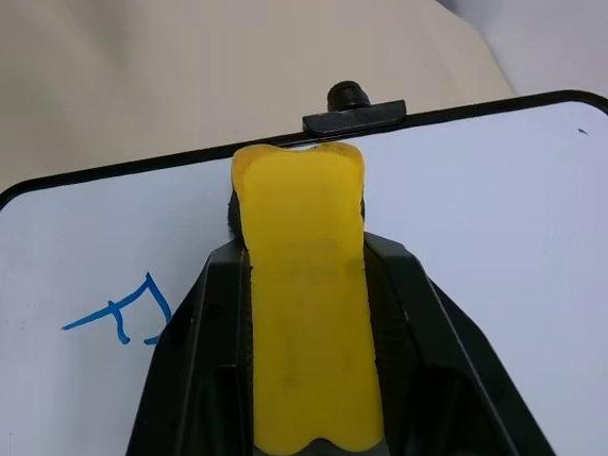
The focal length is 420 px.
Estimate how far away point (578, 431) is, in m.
0.086
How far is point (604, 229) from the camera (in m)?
0.105
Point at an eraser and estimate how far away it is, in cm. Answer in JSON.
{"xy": [305, 309], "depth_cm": 8.5}
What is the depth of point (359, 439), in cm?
7.6
